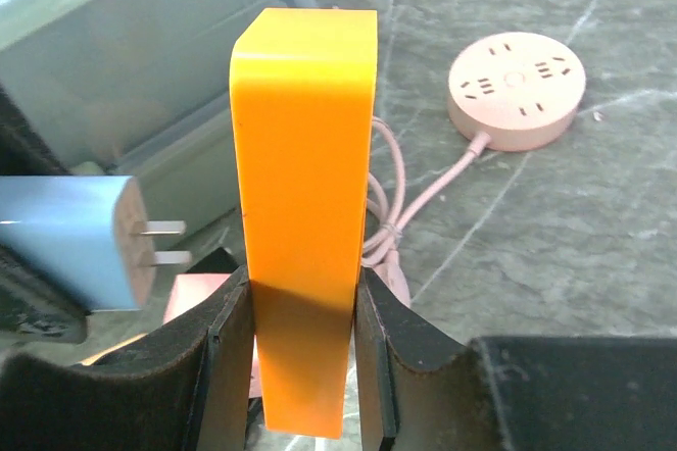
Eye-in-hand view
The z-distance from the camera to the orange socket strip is 10 centimeters.
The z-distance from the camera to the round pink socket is 34 centimeters.
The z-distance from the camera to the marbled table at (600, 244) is 30 centimeters.
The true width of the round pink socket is 10 centimeters.
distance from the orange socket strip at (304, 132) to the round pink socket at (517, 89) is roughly 30 centimeters
